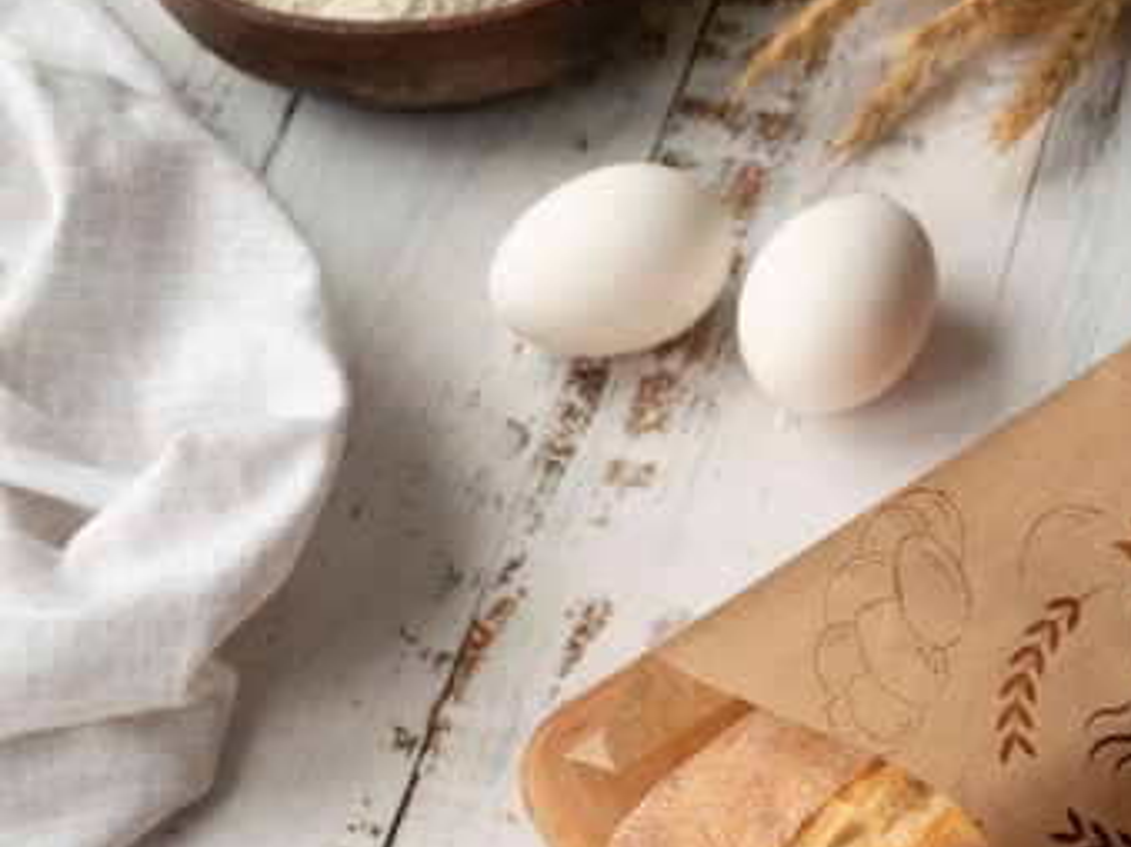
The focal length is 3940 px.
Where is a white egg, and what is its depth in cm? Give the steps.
Pixel: (612, 261)
Endpoints: (492, 301), (728, 221)
Span in the image = √((728 − 492)² + (301 − 221)²) = 249 px
Physical span ≈ 5.7 cm
Depth = focal length × physical span / span in the image = 3940 × 5.7 / 249 = 90.2 cm
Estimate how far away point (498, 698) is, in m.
0.889
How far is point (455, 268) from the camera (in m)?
0.961
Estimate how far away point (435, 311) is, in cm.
95.3
